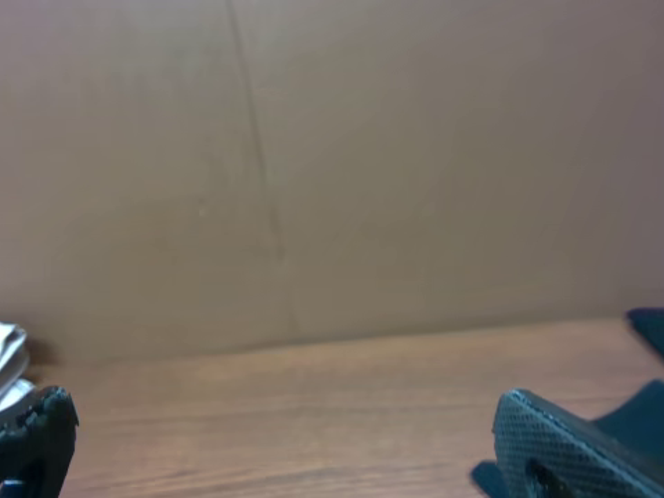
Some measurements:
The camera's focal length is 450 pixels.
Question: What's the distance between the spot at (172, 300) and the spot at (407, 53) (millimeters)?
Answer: about 489 mm

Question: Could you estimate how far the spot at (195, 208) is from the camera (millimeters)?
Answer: about 632 mm

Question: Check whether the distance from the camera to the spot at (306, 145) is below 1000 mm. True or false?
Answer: true

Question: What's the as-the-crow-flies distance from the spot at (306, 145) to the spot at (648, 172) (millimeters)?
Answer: about 438 mm

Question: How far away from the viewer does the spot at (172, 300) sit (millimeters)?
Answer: about 689 mm

